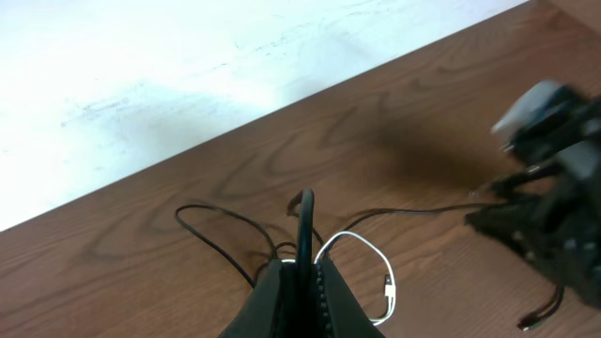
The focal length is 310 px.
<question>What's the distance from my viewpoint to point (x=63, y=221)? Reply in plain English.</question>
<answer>Roughly 18.0 in.</answer>
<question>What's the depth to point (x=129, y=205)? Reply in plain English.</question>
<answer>18.6 in from the camera.</answer>
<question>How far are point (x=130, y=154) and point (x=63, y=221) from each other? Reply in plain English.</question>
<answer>They're about 5.6 in apart.</answer>
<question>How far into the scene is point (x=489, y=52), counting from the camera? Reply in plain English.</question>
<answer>It's roughly 25.3 in from the lens.</answer>
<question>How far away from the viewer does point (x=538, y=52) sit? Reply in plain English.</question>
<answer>Roughly 25.4 in from the viewpoint.</answer>
